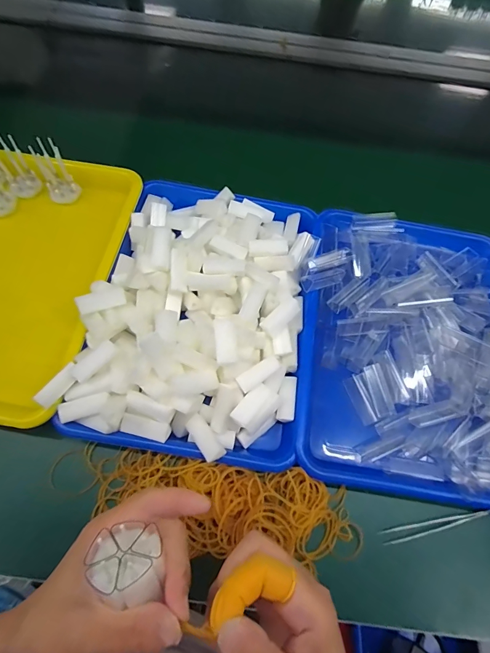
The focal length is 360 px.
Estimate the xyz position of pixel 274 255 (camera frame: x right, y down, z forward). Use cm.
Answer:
(3.5, -8.4, 42.5)

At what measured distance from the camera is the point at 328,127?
1.485 metres

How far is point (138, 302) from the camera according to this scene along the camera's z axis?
38.0cm

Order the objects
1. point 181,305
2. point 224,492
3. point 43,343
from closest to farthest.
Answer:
point 224,492 → point 181,305 → point 43,343

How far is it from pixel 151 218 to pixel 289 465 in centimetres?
31.6

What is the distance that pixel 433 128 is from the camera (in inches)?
60.76

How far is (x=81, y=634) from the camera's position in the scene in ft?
0.623

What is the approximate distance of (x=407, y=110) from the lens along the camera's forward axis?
1529 millimetres

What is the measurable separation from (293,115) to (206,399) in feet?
4.502

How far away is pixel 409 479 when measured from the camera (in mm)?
357

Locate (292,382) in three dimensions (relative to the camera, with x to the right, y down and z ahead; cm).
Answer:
(4.9, 5.9, 37.7)

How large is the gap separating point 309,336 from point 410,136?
5.196ft

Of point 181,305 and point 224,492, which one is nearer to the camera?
point 224,492

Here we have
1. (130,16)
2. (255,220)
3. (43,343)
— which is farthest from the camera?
(130,16)

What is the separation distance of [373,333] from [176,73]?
0.641 meters

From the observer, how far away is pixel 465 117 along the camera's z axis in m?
1.484

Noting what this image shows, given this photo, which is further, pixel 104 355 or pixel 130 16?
pixel 130 16

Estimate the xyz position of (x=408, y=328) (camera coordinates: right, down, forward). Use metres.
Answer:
(0.186, 0.002, 0.410)

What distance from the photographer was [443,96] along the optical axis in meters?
1.469

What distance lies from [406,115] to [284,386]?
1.645m

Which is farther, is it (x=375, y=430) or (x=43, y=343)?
(x=43, y=343)

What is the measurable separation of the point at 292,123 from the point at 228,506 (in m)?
1.491

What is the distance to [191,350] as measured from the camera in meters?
0.358
